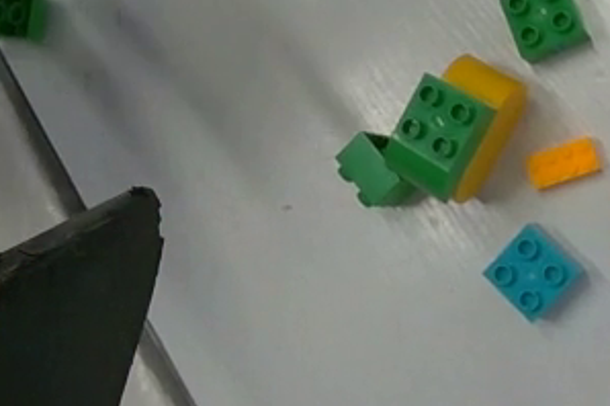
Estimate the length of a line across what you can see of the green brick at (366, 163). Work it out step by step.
True size: about 3.7 cm
Edge pixels: (352, 137), (391, 205)
Apparent size = sqrt((391 - 352)^2 + (205 - 137)^2) = 78 px
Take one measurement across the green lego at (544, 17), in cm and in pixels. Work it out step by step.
True size: about 3.0 cm
Edge pixels: (512, 30), (575, 5)
Apparent size = sqrt((575 - 512)^2 + (30 - 5)^2) = 68 px
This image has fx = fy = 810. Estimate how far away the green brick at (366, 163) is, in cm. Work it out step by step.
Distance from the camera = focal length * true size / apparent size = 810 * 3.7 / 78 = 38.4 cm
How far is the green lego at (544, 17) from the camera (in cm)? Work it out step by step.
Distance from the camera = focal length * true size / apparent size = 810 * 3.0 / 68 = 35.7 cm
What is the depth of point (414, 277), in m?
0.398
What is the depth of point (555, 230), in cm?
37.6
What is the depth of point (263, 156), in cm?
43.7
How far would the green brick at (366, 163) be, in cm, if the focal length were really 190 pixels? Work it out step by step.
Distance from the camera = focal length * true size / apparent size = 190 * 3.7 / 78 = 9.0 cm
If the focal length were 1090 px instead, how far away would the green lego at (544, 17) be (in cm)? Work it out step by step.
Distance from the camera = focal length * true size / apparent size = 1090 * 3.0 / 68 = 48.1 cm
